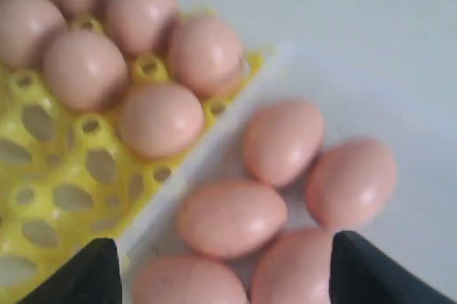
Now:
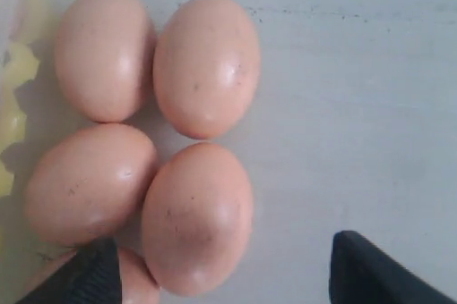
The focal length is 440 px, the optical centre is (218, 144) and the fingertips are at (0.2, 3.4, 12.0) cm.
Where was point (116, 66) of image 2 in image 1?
[292, 151]
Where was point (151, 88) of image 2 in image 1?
[307, 178]
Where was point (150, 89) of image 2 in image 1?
[305, 178]
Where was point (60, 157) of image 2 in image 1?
[221, 191]
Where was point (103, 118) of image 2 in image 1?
[265, 179]
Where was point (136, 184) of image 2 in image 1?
[264, 236]
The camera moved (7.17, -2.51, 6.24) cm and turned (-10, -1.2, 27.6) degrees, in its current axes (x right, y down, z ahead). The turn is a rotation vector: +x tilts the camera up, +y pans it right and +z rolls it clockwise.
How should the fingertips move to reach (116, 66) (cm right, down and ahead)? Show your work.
Match in image 1: (292, 151)
Lens distortion: small
Corrected for the turn = (292, 151) rotated by (10, 1.2, -27.6) degrees = (279, 38)
Disparity in x = 279 - 116 = 163 px
Pixels from centre = 279 - 218 = 61 px
Depth = (focal length * move right - pixels from centre * move ahead) / disparity = (440 * 7.17 - 61 * 6.24) / 163 = (3154.8 - 380.64) / 163 = 2774.16 / 163 = 17.0 cm
Right of the camera = (x - centre x) * depth / focal length = (116 - 218) * 17.0 / 440 = -3.9 cm
Down from the camera = (y - centre y) * depth / focal length = (66 - 144) * 17.0 / 440 = -3.0 cm
From the fingertips = (right, down, depth) - fingertips = (-3.9, -3.0, 17.0) - (0.2, 3.4, 12.0) = (-4.1, -6.4, 5.0) cm
Between the fingers? no
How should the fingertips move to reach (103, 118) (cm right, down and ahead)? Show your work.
Match in image 1: (265, 179)
Lens distortion: small
Corrected for the turn = (265, 179) rotated by (10, 1.2, -27.6) degrees = (267, 77)
Disparity in x = 267 - 103 = 164 px
Pixels from centre = 267 - 218 = 49 px
Depth = (focal length * move right - pixels from centre * move ahead) / disparity = (440 * 7.17 - 49 * 6.24) / 164 = (3154.8 - 305.76) / 164 = 2849.04 / 164 = 17.4 cm
Right of the camera = (x - centre x) * depth / focal length = (103 - 218) * 17.4 / 440 = -4.5 cm
Down from the camera = (y - centre y) * depth / focal length = (118 - 144) * 17.4 / 440 = -1.0 cm
From the fingertips = (right, down, depth) - fingertips = (-4.5, -1.0, 17.4) - (0.2, 3.4, 12.0) = (-4.7, -4.4, 5.4) cm
Between the fingers? no
